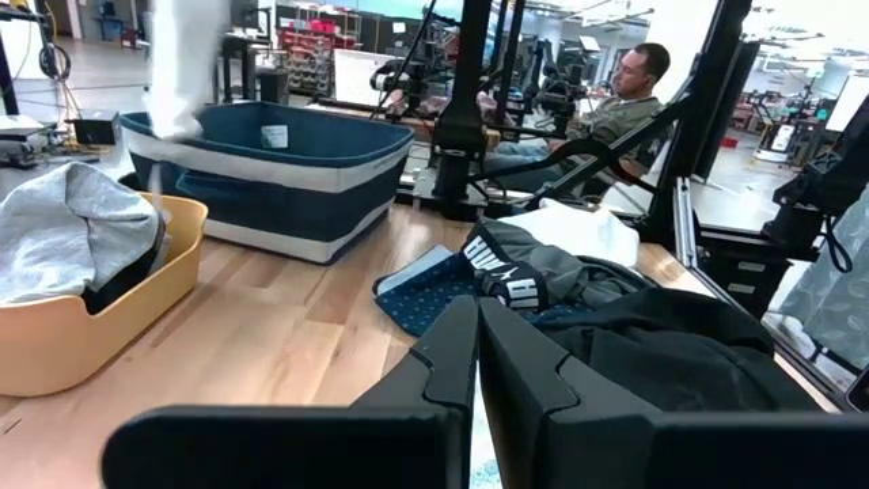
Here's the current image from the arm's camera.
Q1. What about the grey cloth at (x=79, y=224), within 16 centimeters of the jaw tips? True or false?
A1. false

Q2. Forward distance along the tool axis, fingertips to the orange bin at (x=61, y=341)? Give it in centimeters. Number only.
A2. 15.1

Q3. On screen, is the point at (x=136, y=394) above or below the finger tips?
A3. below

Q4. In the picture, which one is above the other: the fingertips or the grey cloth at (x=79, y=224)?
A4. the grey cloth at (x=79, y=224)

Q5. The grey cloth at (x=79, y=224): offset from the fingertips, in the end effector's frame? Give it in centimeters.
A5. left: 28.3, down: 4.0, forward: 22.0

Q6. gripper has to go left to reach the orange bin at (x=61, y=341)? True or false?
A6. true

